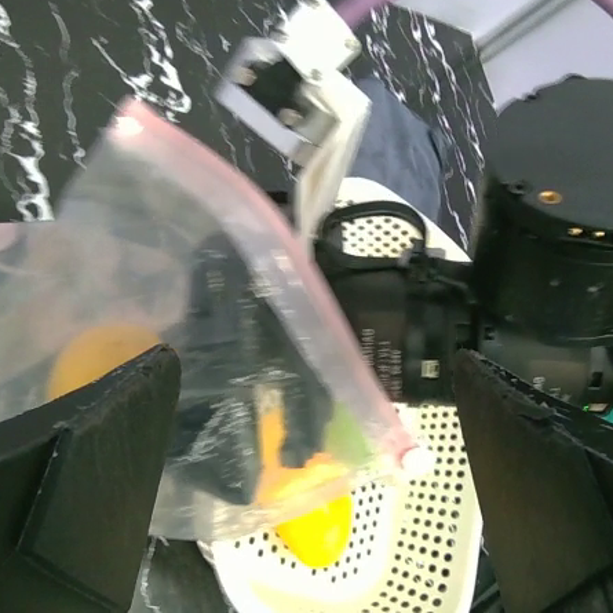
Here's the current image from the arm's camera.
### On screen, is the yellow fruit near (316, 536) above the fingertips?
No.

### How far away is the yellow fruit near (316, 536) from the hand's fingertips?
About 286 mm from the yellow fruit near (316, 536).

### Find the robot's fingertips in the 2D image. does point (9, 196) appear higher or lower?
Point (9, 196) is higher in the 2D image.

